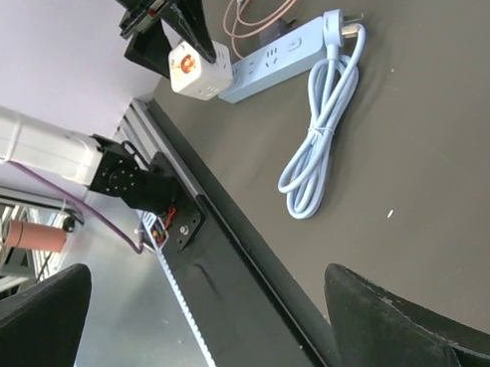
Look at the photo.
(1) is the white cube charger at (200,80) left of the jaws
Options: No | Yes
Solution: Yes
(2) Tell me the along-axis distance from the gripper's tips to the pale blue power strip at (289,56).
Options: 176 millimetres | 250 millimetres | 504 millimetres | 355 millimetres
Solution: 355 millimetres
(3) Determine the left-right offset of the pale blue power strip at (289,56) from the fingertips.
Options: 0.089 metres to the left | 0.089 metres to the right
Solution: 0.089 metres to the right
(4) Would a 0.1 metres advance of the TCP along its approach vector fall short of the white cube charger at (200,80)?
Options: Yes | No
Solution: Yes
